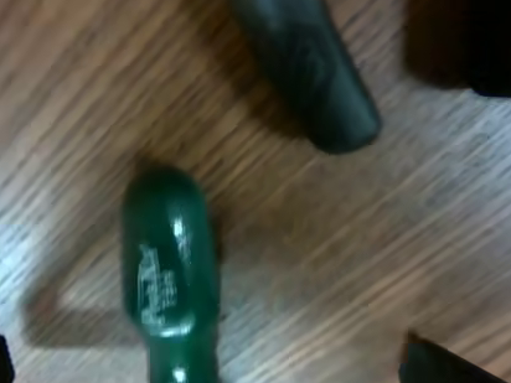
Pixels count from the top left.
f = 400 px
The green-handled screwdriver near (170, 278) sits 0.03 m from the gripper's fingertips.
